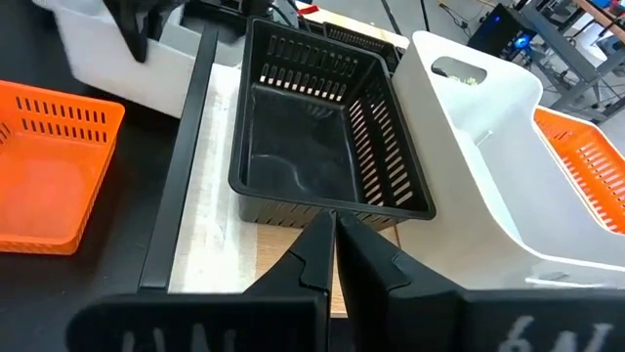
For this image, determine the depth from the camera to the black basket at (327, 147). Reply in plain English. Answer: The distance from the camera to the black basket at (327, 147) comes out to 0.254 metres.
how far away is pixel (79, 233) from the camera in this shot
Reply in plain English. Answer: Along the camera's viewing axis, pixel (79, 233) is 0.259 metres out.
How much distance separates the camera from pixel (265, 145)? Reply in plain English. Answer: Relative to the camera, pixel (265, 145) sits at a depth of 0.234 metres.
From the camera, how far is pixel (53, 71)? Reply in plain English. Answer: Looking through the camera, pixel (53, 71) is about 0.384 metres away.
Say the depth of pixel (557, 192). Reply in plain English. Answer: Seen from the camera, pixel (557, 192) lies at a depth of 0.241 metres.
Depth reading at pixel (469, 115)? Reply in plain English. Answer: Pixel (469, 115) sits 0.312 metres from the camera.
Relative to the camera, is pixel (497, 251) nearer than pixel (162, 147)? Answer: yes
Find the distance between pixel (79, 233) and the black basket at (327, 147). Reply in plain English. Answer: The black basket at (327, 147) lies at a distance from pixel (79, 233) of about 0.214 metres.
